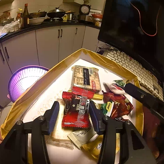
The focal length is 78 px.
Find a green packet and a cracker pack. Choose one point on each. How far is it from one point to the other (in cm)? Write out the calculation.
Green packet: at (107, 108), depth ≈ 12.3 cm
Cracker pack: at (86, 78), depth ≈ 18.2 cm
Offset in the image plane ≈ 6.3 cm
Depth offset = 18.2 − 12.3 = 5.9 cm
Total distance = √(offset in the image plane² + depth offset²) = √(6.3² + 5.9²) = 8.6 cm
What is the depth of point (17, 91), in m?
0.415
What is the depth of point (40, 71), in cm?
44.2
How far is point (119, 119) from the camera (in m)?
0.124
